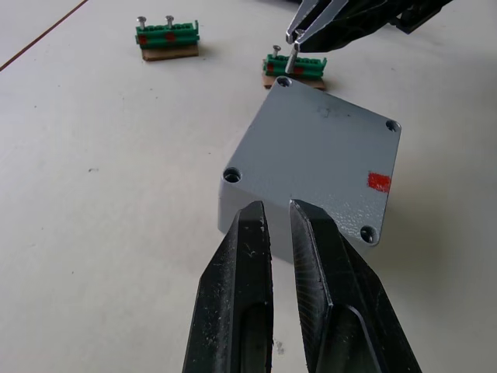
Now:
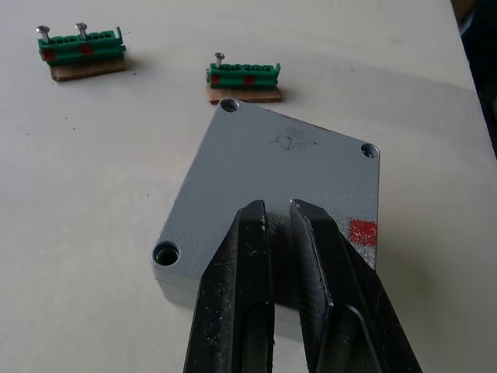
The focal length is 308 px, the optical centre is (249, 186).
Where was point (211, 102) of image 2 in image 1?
[265, 86]
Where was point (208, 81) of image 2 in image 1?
[264, 69]
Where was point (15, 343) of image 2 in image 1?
[111, 242]
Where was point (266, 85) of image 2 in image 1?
[313, 76]
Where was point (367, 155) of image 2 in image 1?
[391, 129]
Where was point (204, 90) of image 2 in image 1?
[260, 76]
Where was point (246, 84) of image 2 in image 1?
[296, 73]
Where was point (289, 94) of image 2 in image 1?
[332, 85]
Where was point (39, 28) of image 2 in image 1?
[139, 18]
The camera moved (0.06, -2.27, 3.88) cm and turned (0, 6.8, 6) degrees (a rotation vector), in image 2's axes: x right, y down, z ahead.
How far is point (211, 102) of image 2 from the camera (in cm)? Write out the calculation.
In image 1: (265, 86)
Lens distortion: small
Without the rotation = (265, 86) rotated by (0, -6.8, -6) degrees = (218, 86)
Parallax in y = 86 − 102 = -16 px
Pixels from centre = 86 − 186 = -100 px
Depth = (focal length × move down − pixels from centre × move ahead) ÷ parallax = (308 × (-2.27) − (-100) × 3.88) ÷ (-16) = (-699.16 − (-388)) ÷ (-16) = -311.16 ÷ (-16) = 19.4 cm
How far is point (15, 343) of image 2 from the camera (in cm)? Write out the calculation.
In image 1: (111, 242)
Lens distortion: small
Without the rotation = (111, 242) rotated by (0, -6.8, -6) degrees = (72, 262)
Parallax in y = 262 − 343 = -81 px
Pixels from centre = 262 − 186 = 76 px
Depth = (focal length × move down − pixels from centre × move ahead) ÷ parallax = (308 × (-2.27) − 76 × 3.88) ÷ (-81) = (-699.16 − 294.88) ÷ (-81) = -994.04 ÷ (-81) = 12.3 cm
